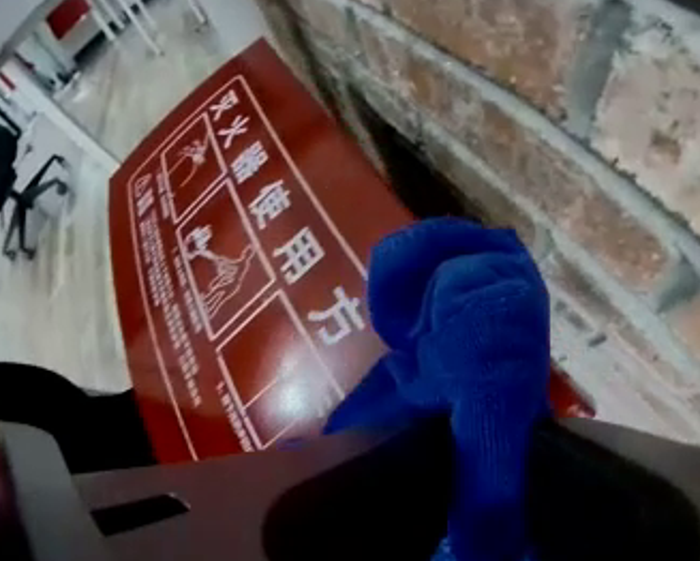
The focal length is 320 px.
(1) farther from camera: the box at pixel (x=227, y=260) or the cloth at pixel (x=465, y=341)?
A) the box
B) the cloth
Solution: A)
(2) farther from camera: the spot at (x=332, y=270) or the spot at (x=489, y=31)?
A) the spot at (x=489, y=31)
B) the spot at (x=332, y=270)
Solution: B)
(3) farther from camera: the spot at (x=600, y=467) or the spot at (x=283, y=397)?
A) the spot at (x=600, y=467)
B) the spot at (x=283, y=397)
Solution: B)
